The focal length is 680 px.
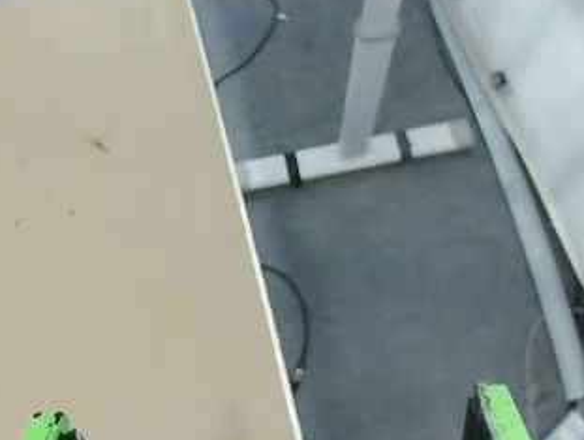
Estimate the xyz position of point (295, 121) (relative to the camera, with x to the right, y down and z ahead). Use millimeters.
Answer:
(10, -201, 1392)

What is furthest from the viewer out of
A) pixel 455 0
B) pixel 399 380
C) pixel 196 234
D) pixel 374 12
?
pixel 455 0

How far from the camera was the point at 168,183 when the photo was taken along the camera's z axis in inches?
15.19

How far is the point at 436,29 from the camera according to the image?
4.762 feet

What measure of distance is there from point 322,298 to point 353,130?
0.31 m

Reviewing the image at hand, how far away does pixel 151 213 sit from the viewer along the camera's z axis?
380mm

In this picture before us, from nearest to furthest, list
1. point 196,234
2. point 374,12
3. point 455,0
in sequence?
point 196,234 < point 374,12 < point 455,0

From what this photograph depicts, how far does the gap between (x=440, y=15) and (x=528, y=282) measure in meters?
0.61

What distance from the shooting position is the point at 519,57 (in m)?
1.25

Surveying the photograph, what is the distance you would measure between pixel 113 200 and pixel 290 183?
3.088 feet

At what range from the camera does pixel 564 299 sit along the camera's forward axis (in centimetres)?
120.0

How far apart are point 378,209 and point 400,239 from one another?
0.07 metres

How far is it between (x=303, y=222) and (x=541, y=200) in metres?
0.47

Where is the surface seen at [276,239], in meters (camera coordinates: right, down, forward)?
(-0.027, 0.037, 1.277)

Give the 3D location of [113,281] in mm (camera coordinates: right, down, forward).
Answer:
(-98, 34, 366)

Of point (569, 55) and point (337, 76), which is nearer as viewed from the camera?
point (569, 55)

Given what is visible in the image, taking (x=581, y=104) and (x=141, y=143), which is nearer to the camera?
(x=141, y=143)

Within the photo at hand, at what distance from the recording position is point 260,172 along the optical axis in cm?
132.1

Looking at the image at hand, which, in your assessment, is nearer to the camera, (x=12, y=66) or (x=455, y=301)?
(x=12, y=66)

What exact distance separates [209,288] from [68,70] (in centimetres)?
16.9

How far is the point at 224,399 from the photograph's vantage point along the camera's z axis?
348 millimetres

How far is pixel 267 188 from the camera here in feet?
4.30

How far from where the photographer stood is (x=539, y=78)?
1.18m
